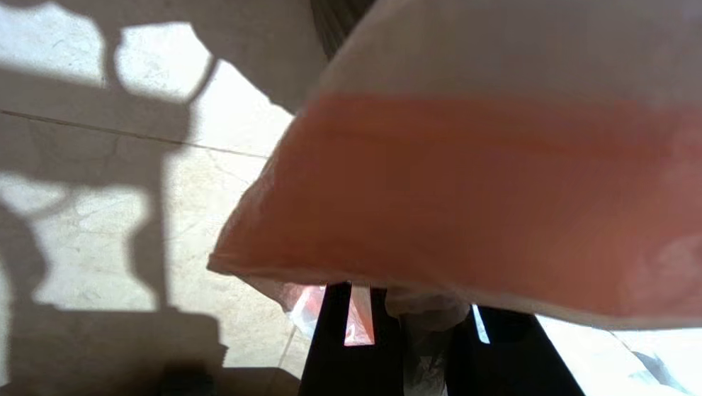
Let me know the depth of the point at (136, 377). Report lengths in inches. approximately 19.1in
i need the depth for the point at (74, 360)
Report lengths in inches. approximately 17.7in
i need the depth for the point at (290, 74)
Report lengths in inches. approximately 13.3in
